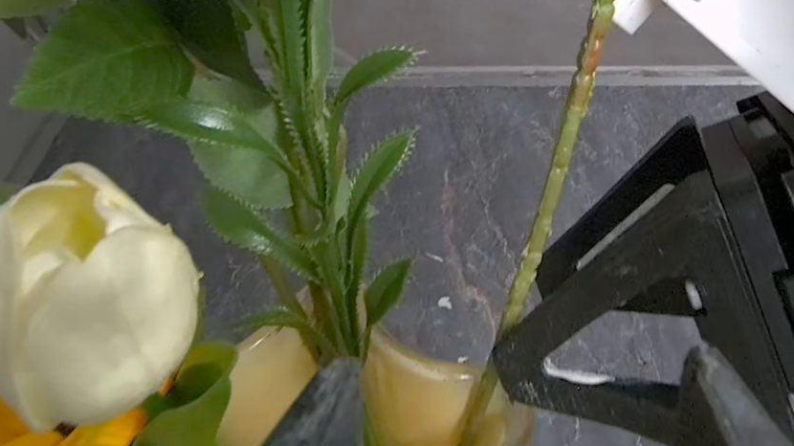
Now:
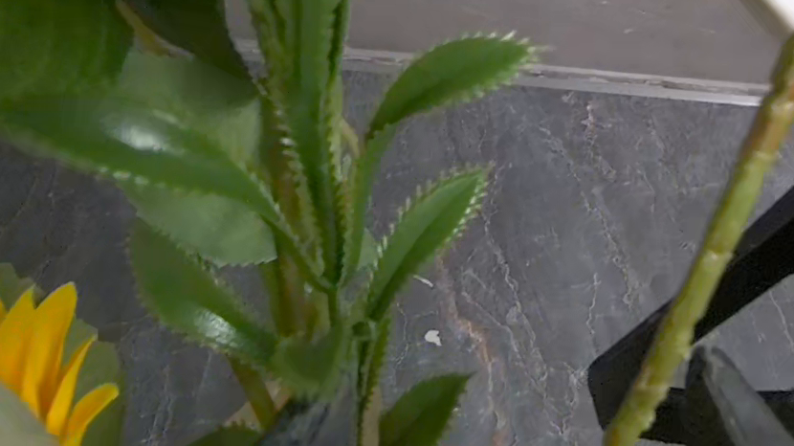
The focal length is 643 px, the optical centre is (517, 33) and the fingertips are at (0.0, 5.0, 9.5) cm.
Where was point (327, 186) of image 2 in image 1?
[313, 144]
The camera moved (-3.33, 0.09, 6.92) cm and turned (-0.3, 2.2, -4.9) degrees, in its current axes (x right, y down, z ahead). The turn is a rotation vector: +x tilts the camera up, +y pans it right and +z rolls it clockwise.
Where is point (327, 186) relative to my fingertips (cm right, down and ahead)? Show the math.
In image 1: (313, 144)
Lens distortion: small
Corrected for the turn = (313, 144) rotated by (0.3, -2.2, 4.9) degrees = (277, 123)
Parallax in y = 123 - 186 = -63 px
Pixels from centre = 123 - 33 = 90 px
Depth = (focal length * move down - pixels from centre * move ahead) / parallax = (643 * 0.09 - 90 * 6.92) / (-63) = (57.87 - 622.8) / (-63) = -564.93 / (-63) = 9.0 cm
Right of the camera = (x - centre x) * depth / focal length = (327 - 517) * 9.0 / 643 = -2.7 cm
Down from the camera = (y - centre y) * depth / focal length = (186 - 33) * 9.0 / 643 = 2.1 cm
Offset = (right, down, depth) - fingertips = (-2.7, 2.1, 9.0) - (0.0, 5.0, 9.5) = (-2.7, -2.9, -0.5) cm
Would closing now pinch that exact spot? no
